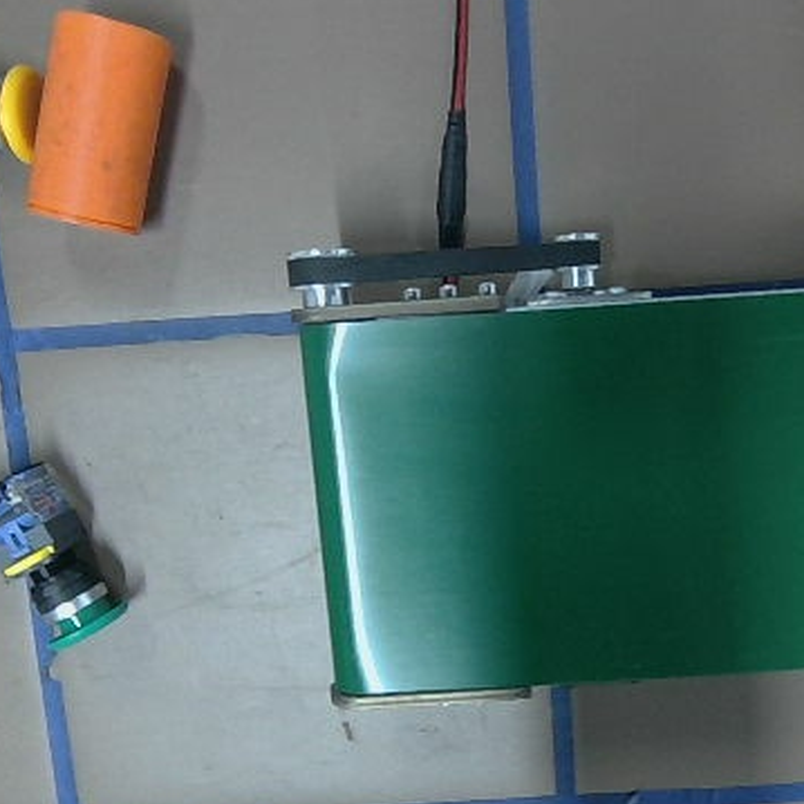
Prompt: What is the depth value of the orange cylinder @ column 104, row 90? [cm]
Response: Estimated at 41.2 cm.

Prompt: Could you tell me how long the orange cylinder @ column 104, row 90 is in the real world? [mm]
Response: I'd say 80 mm.

